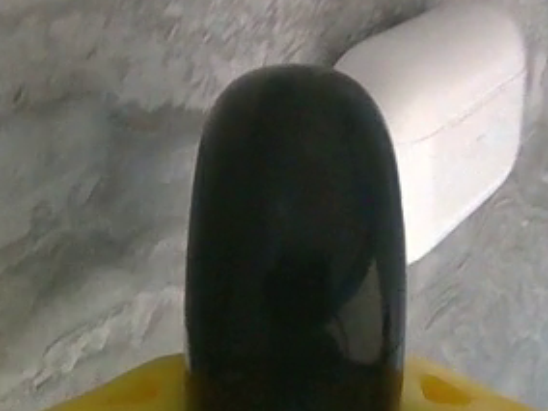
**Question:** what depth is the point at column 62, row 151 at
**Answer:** 10cm

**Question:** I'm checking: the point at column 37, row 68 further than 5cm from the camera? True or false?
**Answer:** true

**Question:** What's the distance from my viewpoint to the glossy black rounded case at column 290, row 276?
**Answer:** 7cm

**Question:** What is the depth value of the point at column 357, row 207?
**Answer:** 7cm

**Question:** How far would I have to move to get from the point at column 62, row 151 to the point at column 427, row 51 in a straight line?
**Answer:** 7cm

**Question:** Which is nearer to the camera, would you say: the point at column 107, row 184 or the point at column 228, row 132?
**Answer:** the point at column 228, row 132

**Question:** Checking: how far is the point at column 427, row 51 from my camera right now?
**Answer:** 14cm

